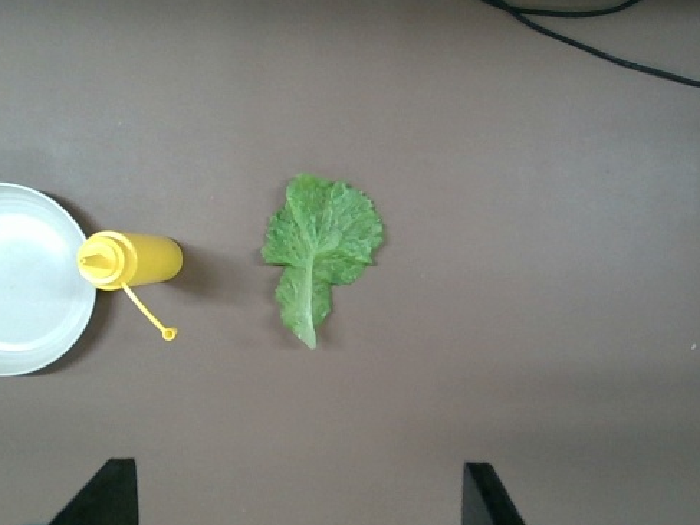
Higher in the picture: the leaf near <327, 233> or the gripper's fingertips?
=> the leaf near <327, 233>
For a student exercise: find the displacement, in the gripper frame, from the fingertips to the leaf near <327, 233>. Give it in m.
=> 0.000 metres right / 0.052 metres up / 0.413 metres forward
